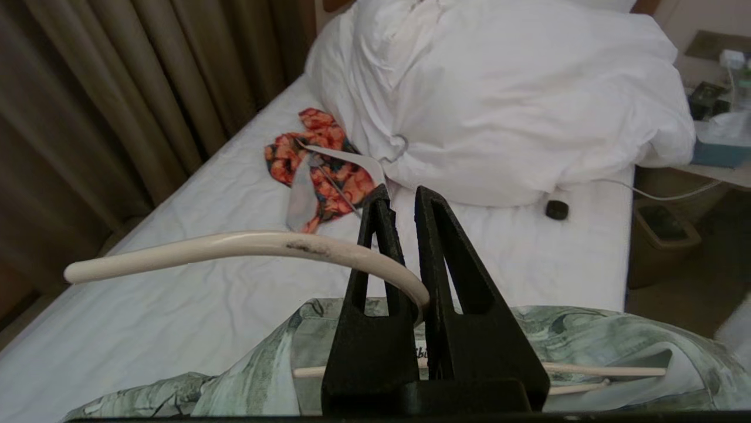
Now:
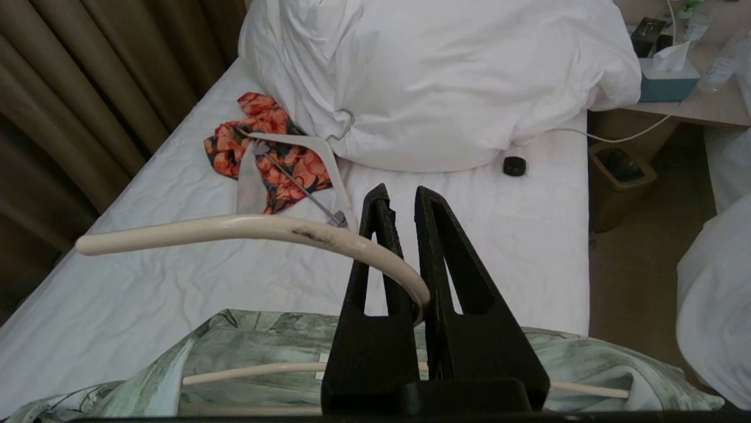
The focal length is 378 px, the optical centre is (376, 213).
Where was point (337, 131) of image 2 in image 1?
[390, 155]
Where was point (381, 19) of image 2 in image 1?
[447, 57]
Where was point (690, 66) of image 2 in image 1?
[746, 135]
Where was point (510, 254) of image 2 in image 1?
[544, 294]
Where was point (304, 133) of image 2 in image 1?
[358, 152]
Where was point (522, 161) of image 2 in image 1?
[565, 206]
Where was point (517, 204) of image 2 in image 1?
[556, 246]
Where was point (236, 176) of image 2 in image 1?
[289, 183]
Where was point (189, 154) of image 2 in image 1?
[249, 158]
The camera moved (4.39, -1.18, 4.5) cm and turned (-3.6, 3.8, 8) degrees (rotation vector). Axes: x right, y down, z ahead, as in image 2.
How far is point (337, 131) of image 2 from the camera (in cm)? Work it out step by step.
Same point in image 1: (390, 155)
Lens distortion: small
Without the rotation = (390, 155) rotated by (3.6, -3.8, -8) degrees = (355, 131)
Parallax in x = 355 - 337 = 18 px
Pixels from centre = 355 - 376 = -21 px
Depth = (focal length * move right - pixels from centre * move ahead) / parallax = (378 * 4.39 - (-21) * 4.5) / 18 = (1659.42 - (-94.5)) / 18 = 1753.92 / 18 = 97.4 cm
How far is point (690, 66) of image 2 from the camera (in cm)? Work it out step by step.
Same point in image 1: (746, 135)
Lens distortion: too large to triangulate
Estimated depth ≈ 114.6 cm
